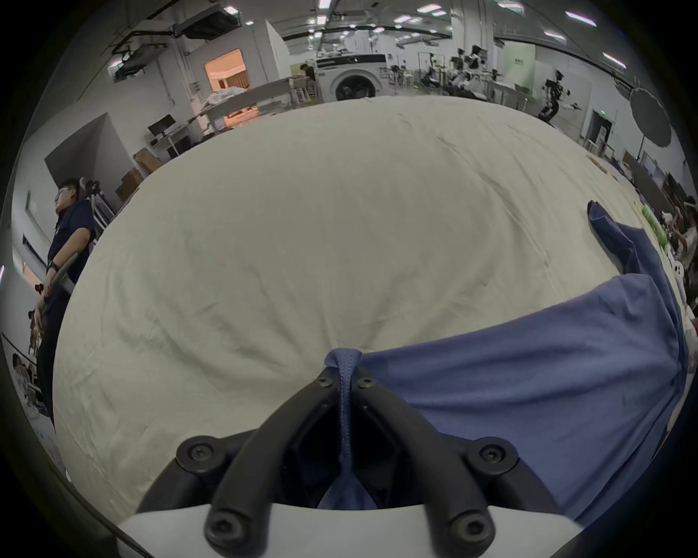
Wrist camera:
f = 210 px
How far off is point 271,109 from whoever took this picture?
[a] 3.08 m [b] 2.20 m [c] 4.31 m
[c] 4.31 m
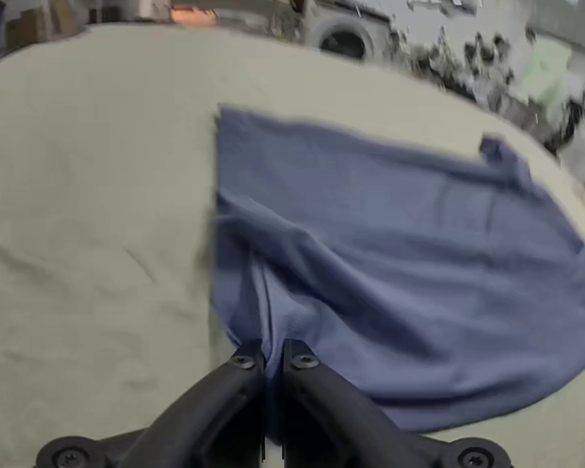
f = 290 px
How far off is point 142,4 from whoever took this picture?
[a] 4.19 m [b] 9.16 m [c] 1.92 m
[a] 4.19 m
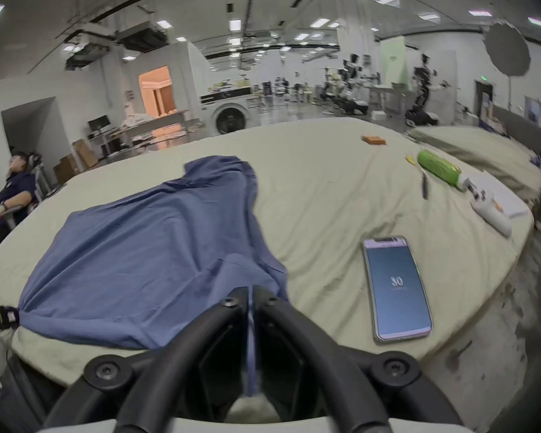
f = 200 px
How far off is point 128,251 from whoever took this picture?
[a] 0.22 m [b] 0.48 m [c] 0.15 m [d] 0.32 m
[d] 0.32 m
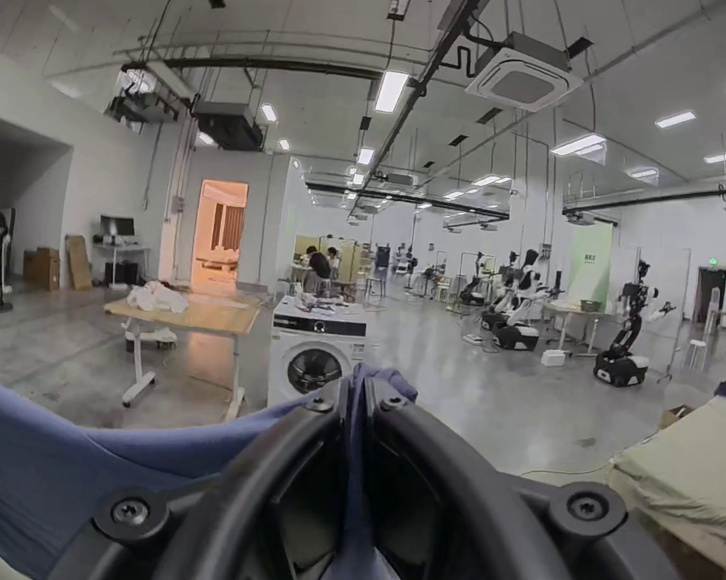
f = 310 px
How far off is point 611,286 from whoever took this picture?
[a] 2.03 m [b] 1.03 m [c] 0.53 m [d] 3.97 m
[d] 3.97 m
